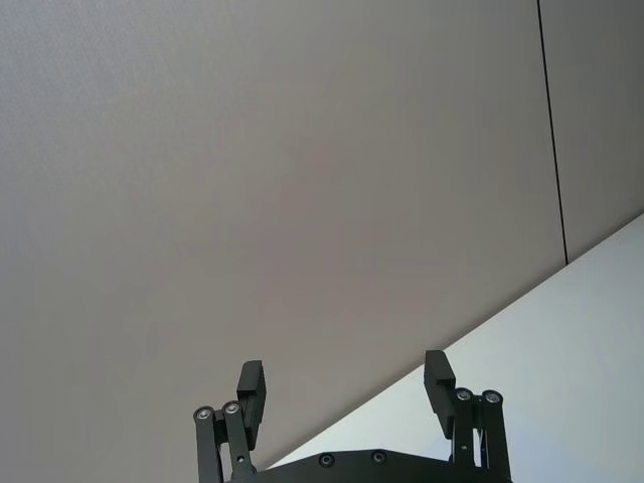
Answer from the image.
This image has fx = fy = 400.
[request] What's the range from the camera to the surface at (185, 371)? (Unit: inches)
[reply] It's roughly 13.3 inches from the lens.
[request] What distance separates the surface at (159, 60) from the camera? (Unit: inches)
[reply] Depth: 10.9 inches.
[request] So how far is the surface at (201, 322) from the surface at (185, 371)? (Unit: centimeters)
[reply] Best guess: 4.5 centimeters.
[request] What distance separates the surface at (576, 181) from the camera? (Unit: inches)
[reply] Estimated at 22.7 inches.
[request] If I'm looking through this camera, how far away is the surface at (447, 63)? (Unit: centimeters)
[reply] Roughly 40.6 centimeters.
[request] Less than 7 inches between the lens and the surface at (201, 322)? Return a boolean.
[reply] False
